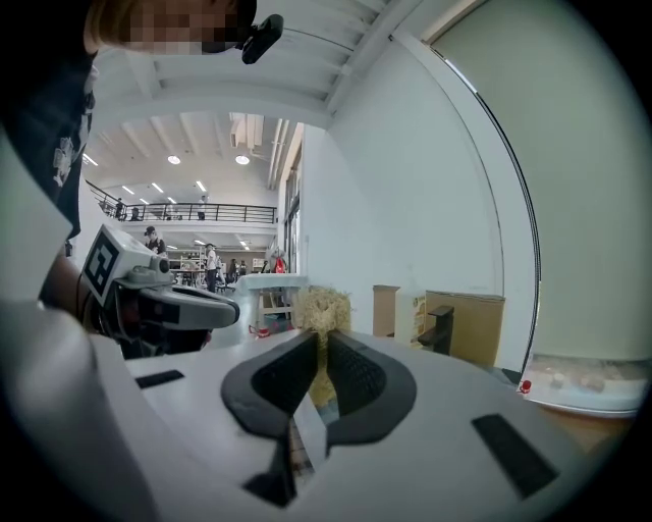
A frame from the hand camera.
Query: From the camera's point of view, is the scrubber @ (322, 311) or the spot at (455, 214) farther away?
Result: the spot at (455, 214)
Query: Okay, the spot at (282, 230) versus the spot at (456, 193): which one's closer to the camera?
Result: the spot at (456, 193)
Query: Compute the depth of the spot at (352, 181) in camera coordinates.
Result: 1079 millimeters
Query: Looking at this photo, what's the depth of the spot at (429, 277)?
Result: 543 millimeters
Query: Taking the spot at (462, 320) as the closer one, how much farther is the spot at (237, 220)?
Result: 5224 millimeters
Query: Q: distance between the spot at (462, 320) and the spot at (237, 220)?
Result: 6773 millimeters
